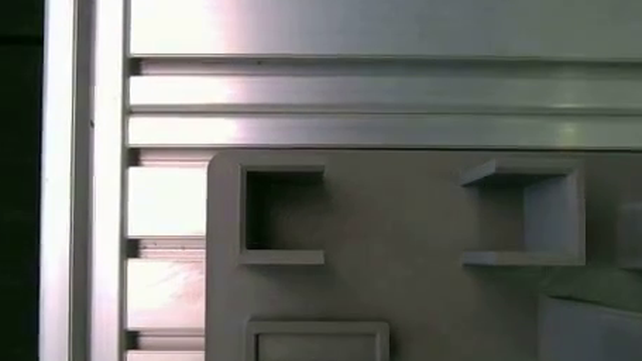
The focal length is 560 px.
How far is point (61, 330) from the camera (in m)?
0.240
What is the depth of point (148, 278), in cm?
24.3
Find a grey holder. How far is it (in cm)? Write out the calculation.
Location: (550, 185)
Endpoints: (522, 158), (522, 265)
Size in the image = 265 - 158 = 107 px
Physical size ≈ 3.9 cm
Distance = focal length × physical size / size in the image = 560 × 3.9 / 107 = 20.4 cm
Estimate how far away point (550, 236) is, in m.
0.214
